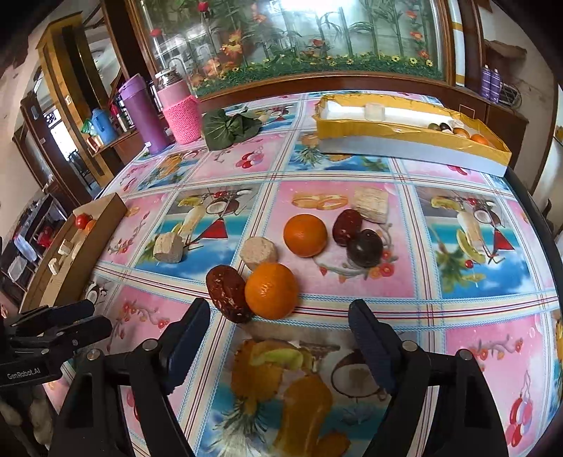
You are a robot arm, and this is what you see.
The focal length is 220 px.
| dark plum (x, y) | (365, 248) |
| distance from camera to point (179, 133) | 0.40 metres. |
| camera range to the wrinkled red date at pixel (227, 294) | 0.13 metres. |
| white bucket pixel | Not in the image. |
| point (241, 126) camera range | 0.35 metres. |
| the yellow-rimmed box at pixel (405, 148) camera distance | 0.21 metres. |
